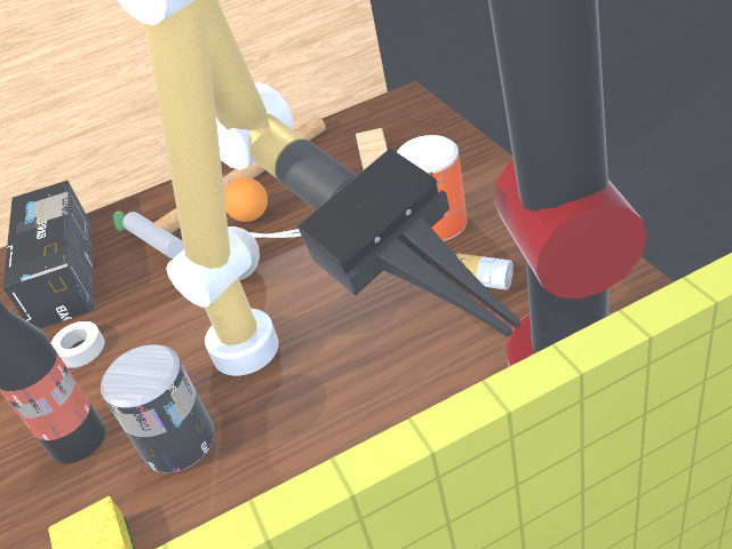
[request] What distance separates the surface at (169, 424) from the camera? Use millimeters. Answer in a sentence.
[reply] The z-distance from the camera to the surface at (169, 424) is 717 millimetres.
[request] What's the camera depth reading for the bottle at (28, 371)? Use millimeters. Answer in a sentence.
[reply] The range from the camera to the bottle at (28, 371) is 712 millimetres.
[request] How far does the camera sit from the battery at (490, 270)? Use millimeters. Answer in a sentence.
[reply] From where the picture was taken, the battery at (490, 270) is about 845 millimetres away.
